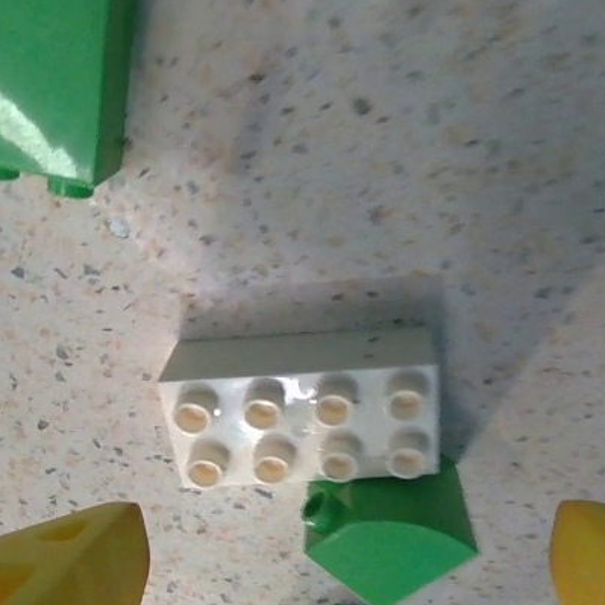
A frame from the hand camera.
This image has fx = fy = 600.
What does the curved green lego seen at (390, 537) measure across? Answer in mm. The curved green lego seen at (390, 537) has a width of 41 millimeters.
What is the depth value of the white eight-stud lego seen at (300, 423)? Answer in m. In camera coordinates, the white eight-stud lego seen at (300, 423) has a depth of 0.139 meters.
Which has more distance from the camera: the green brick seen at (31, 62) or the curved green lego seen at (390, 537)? Seen from the camera, of the curved green lego seen at (390, 537) and the green brick seen at (31, 62) the further one is the curved green lego.
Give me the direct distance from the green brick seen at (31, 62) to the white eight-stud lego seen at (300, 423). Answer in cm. The white eight-stud lego seen at (300, 423) lies at a distance from the green brick seen at (31, 62) of about 9.2 centimeters.
